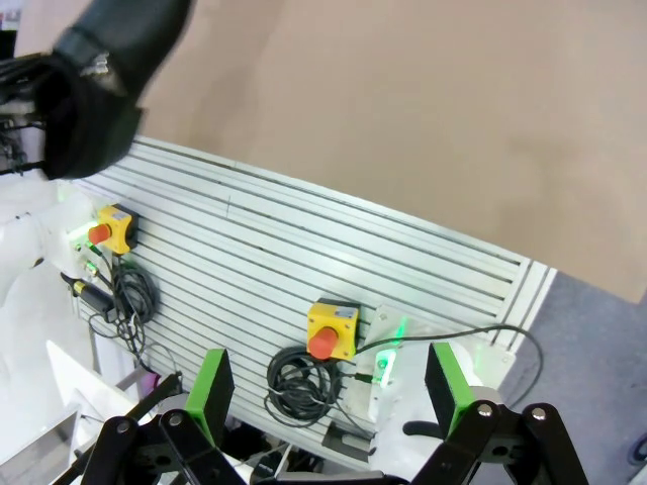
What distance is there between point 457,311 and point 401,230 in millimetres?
154

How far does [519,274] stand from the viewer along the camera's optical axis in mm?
486

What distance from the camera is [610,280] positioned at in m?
0.326

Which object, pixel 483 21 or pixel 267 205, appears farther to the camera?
pixel 267 205

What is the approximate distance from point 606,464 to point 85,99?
237.1 centimetres

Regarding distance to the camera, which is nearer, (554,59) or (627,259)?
(554,59)

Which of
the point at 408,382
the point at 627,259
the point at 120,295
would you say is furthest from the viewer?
the point at 120,295

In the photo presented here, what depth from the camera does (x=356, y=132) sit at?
372 mm

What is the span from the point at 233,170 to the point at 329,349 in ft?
1.071

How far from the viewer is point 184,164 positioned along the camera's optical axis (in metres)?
0.620

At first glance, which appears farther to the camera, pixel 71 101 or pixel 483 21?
pixel 483 21

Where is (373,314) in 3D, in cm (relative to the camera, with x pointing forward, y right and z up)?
(58.3, 8.0, -10.5)

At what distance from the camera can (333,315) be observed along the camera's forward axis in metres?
0.552

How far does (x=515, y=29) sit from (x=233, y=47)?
314mm

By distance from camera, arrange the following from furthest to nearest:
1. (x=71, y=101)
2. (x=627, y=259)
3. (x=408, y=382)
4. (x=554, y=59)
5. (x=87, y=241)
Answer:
(x=87, y=241) > (x=408, y=382) > (x=627, y=259) > (x=554, y=59) > (x=71, y=101)

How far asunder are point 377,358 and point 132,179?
584mm

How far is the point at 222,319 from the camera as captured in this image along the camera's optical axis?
0.703 m

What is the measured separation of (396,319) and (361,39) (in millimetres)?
411

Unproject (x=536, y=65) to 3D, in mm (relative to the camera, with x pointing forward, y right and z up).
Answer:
(287, 209, 181)

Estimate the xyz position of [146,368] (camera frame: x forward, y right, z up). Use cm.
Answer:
(84.0, -45.9, -30.7)

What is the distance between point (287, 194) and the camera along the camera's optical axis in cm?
57.1

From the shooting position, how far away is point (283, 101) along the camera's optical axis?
0.386 m

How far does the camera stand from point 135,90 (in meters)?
0.267
